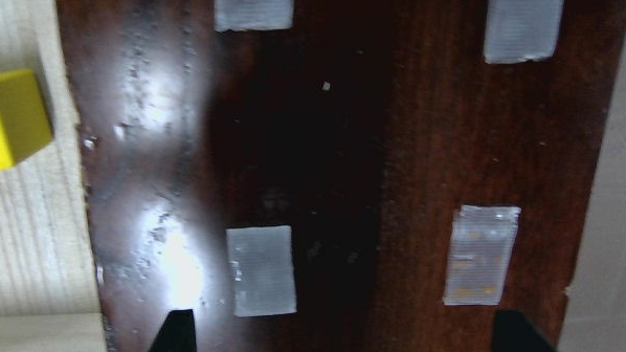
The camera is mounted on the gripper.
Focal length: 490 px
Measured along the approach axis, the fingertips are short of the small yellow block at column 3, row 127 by 101 mm.
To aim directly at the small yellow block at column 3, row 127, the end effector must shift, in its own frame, up.
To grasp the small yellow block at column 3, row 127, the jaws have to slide left.
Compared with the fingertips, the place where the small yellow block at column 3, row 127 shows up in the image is higher.
